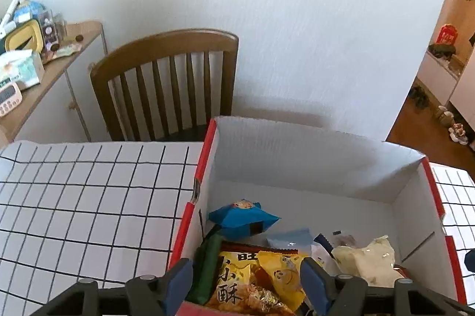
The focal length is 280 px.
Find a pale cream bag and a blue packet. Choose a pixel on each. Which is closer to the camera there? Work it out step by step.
Pale cream bag: at (367, 260), depth ≈ 24.6 cm
Blue packet: at (242, 218), depth ≈ 28.8 cm
Depths: 24.6 < 28.8
Closer: pale cream bag
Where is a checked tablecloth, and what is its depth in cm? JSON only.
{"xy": [58, 203], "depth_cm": 34.2}
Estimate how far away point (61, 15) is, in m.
0.662
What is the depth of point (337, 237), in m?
0.348
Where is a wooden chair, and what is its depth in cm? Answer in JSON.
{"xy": [176, 89], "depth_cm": 81.6}
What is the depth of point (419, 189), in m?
0.308
